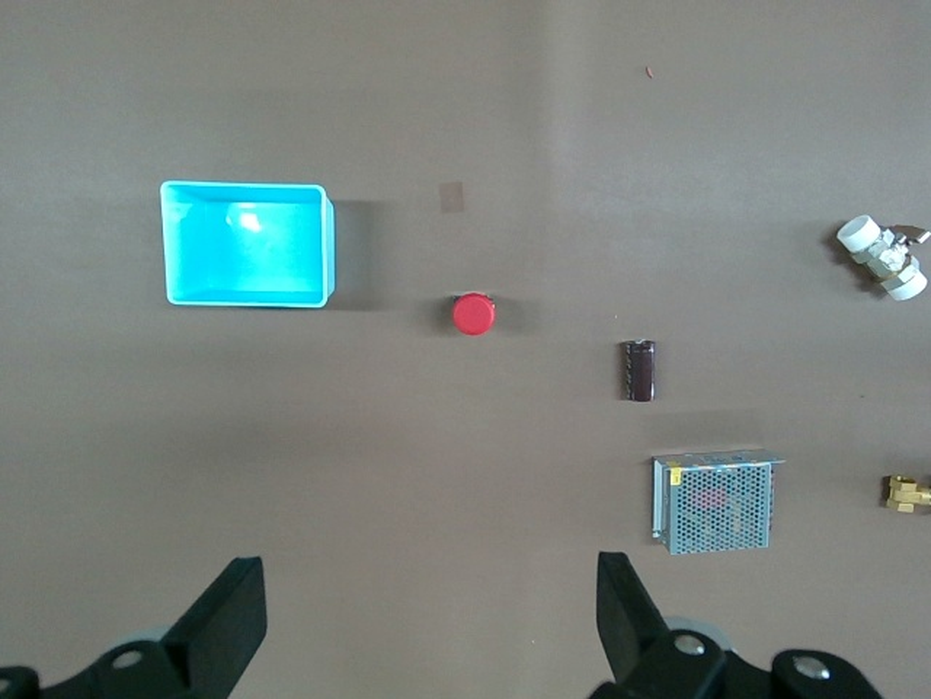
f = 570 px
If the end effector wanted to touch the button, how should it shift along each of its own axes? -> right 0.014m, up 0.071m, forward 0.366m
The gripper should point straight at the box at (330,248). How far must it move in each in-plane direction? -> left 0.126m, up 0.133m
Would moving the gripper 0.28m in its pointing direction leave it still before the box? -> yes
